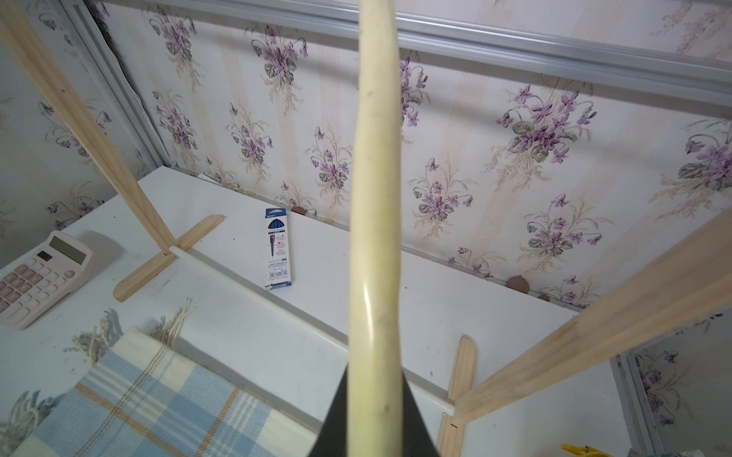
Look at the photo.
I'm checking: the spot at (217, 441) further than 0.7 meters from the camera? no
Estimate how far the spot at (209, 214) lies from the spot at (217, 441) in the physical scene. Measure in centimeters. Just about 44.1 centimeters.
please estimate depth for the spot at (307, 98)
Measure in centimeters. About 48.5 centimeters from the camera.
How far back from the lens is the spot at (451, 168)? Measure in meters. It's about 0.466 meters away.
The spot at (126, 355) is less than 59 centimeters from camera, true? yes
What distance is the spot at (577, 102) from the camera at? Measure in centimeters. Estimated at 34.5 centimeters.
